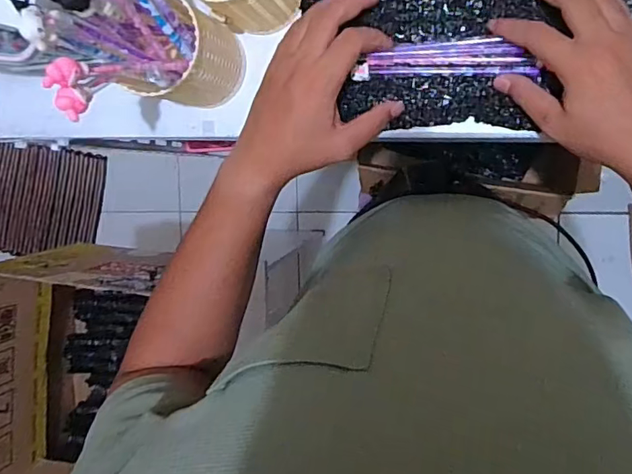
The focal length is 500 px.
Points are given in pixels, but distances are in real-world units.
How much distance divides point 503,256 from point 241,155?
0.772 ft

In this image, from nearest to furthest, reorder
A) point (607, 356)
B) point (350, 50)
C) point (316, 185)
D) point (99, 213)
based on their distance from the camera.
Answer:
point (607, 356) → point (350, 50) → point (316, 185) → point (99, 213)

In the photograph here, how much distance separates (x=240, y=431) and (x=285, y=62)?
0.289 m

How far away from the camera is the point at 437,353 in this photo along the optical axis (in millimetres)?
299

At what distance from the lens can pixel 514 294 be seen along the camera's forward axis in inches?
13.42

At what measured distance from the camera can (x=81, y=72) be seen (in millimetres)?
357

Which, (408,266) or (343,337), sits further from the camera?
(408,266)

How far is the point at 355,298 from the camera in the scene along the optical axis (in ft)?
1.152

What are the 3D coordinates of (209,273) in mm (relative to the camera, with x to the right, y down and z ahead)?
(-92, 31, 454)

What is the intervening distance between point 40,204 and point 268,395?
173.2 cm

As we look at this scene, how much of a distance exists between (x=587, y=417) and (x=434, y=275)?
14.0cm

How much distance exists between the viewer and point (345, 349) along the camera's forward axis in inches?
11.88

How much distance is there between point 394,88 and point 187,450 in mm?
326

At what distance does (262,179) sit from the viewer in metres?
0.435

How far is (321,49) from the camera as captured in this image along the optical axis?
0.405 meters

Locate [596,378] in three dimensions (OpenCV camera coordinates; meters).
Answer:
(0.151, 0.076, 0.265)

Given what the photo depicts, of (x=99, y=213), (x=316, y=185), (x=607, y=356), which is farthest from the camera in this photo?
(x=99, y=213)

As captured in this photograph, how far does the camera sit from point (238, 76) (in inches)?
18.91

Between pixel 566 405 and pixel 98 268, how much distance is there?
2.277ft

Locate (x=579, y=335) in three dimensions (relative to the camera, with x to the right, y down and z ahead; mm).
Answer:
(158, 59, 294)

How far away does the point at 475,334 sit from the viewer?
0.308m

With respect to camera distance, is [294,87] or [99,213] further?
[99,213]

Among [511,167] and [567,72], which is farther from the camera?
[511,167]
